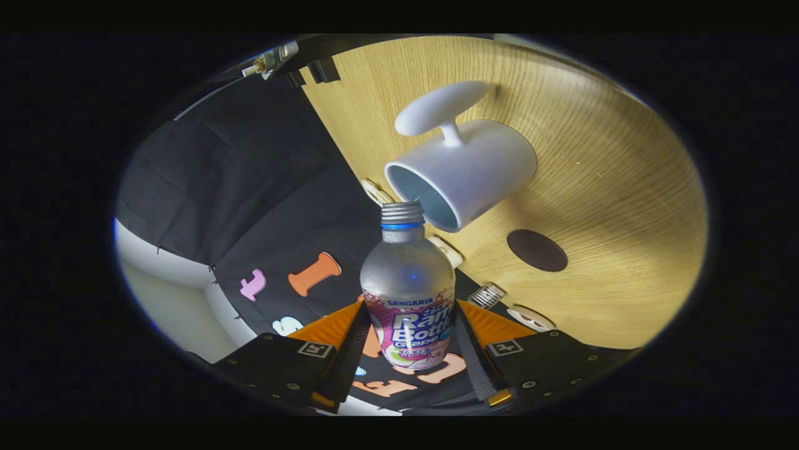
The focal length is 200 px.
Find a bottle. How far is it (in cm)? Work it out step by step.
Location: (406, 269)
Opposite edges: (361, 285), (454, 285)
Apparent size = 454 - 361 = 93 px
Actual size ≈ 5.4 cm
Depth = focal length · actual size / apparent size = 200 · 5.4 / 93 = 11.6 cm
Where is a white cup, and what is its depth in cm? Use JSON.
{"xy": [467, 167], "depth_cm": 9.9}
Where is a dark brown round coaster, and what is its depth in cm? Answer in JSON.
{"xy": [534, 247], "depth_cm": 19.7}
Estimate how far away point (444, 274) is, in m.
0.11
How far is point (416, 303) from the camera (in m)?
0.10
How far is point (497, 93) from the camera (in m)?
0.09
